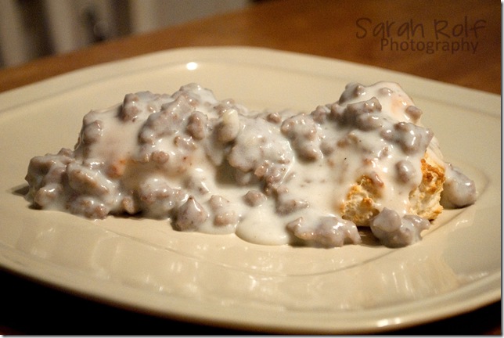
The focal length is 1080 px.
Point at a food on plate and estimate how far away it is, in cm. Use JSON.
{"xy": [257, 167], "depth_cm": 40.3}
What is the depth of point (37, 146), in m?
0.459
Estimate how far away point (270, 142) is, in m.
0.407
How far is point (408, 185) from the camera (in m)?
0.394
